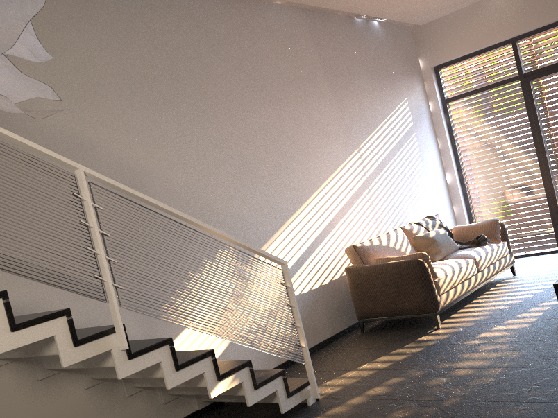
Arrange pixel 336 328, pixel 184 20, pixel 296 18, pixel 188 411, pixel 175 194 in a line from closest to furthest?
1. pixel 188 411
2. pixel 175 194
3. pixel 184 20
4. pixel 336 328
5. pixel 296 18

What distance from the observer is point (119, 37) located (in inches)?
191

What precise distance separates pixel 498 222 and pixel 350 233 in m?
1.85

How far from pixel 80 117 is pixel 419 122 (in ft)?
17.7

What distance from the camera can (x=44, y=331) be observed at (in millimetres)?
2977

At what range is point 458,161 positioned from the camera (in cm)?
893

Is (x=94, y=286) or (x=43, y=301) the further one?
(x=43, y=301)

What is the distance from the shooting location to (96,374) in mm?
4004

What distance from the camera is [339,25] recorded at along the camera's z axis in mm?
7446

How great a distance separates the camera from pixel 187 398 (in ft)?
15.3

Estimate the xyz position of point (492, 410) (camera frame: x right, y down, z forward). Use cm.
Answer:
(124, 117, 354)

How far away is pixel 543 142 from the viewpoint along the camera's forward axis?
819 cm

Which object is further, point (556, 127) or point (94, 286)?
point (556, 127)

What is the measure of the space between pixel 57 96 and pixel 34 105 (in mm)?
3428

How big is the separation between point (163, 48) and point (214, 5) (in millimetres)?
888

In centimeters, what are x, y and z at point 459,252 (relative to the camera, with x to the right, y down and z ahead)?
(202, 49, 692)

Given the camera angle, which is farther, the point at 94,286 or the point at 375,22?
the point at 375,22

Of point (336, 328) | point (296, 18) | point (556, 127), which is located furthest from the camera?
point (556, 127)

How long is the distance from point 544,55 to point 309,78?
342 cm

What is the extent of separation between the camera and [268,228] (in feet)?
19.0

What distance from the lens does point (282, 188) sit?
604 centimetres

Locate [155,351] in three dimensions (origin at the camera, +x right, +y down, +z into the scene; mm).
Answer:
(-702, 811, 3456)

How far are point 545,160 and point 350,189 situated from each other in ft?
9.81
